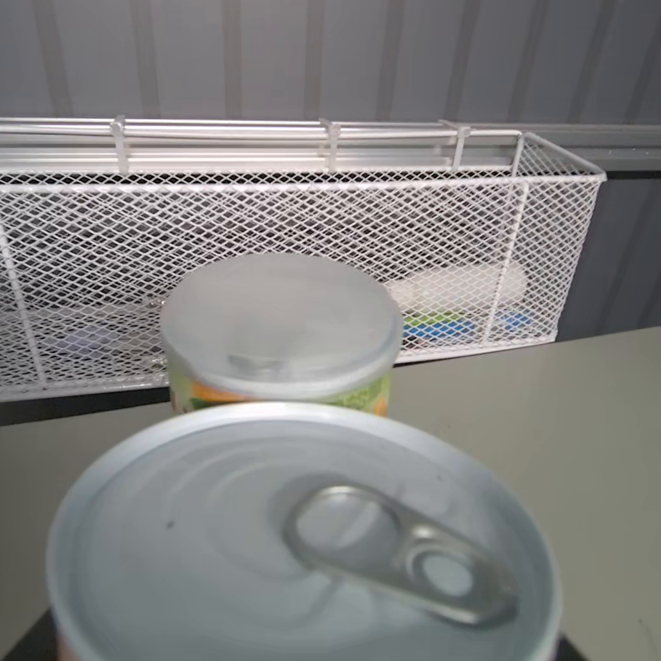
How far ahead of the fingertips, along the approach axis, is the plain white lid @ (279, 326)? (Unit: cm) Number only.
5.4
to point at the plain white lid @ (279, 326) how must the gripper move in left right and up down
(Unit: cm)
left 0.1 and up 2.8
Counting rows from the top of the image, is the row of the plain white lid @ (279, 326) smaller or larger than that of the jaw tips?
smaller
